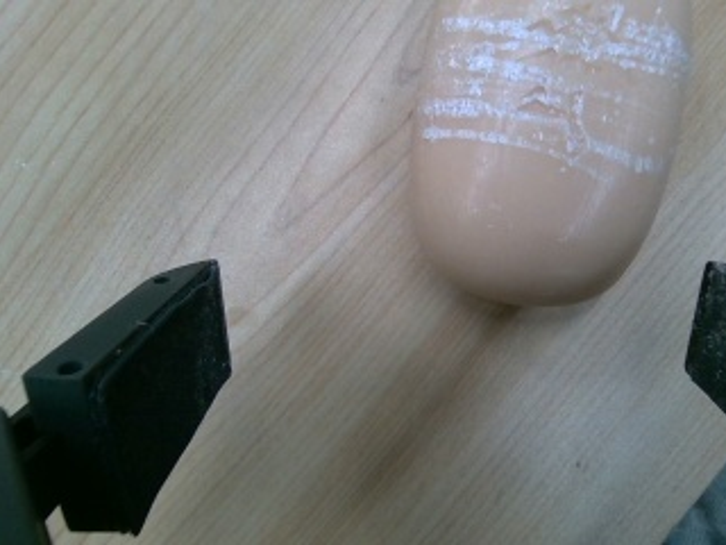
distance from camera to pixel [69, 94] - 133 millimeters
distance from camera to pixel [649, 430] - 123 millimeters
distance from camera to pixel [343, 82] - 127 millimeters
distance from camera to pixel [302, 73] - 128 millimeters
